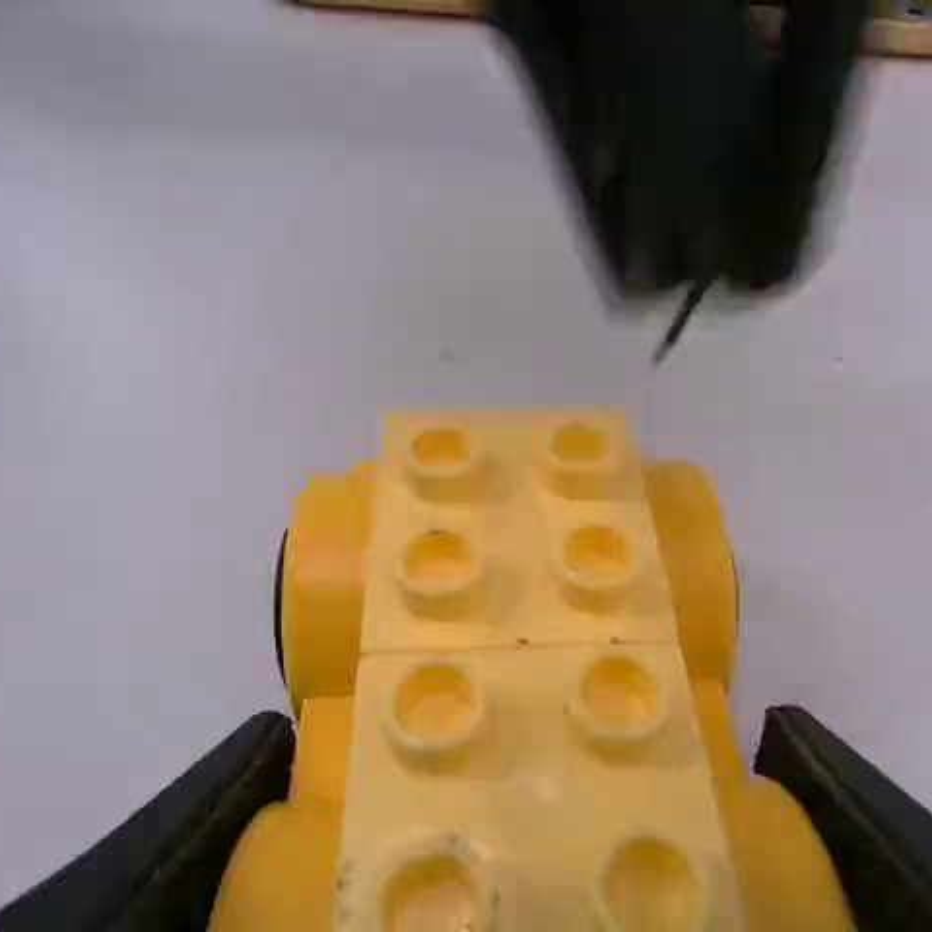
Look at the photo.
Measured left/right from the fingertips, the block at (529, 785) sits 0.1 centimetres left.
